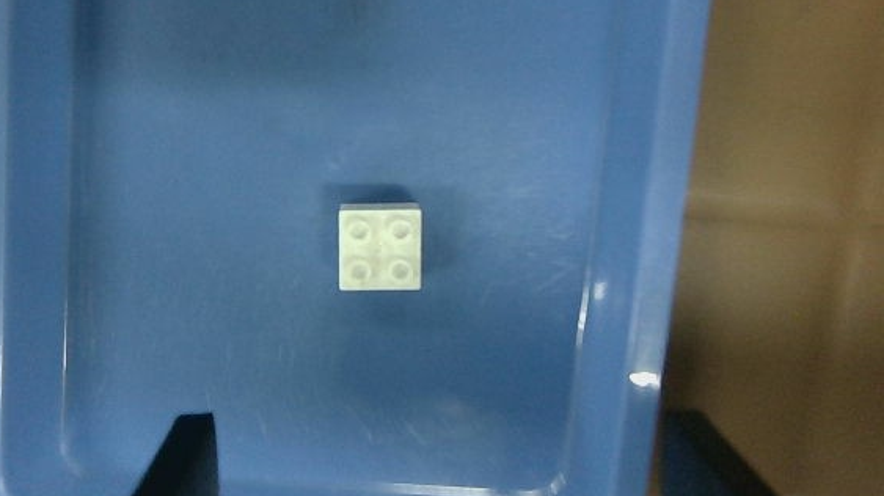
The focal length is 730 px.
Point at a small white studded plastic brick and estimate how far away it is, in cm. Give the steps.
Pixel: (379, 234)
Edge pixels: (379, 204), (379, 289)
Size in the image = 289 - 204 = 85 px
Actual size ~ 3.4 cm
Distance = focal length * actual size / size in the image = 730 * 3.4 / 85 = 29.2 cm
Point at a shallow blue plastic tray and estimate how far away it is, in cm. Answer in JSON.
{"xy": [272, 3], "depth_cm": 29.2}
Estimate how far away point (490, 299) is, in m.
0.306
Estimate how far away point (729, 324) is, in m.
0.308
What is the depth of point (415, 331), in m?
0.307
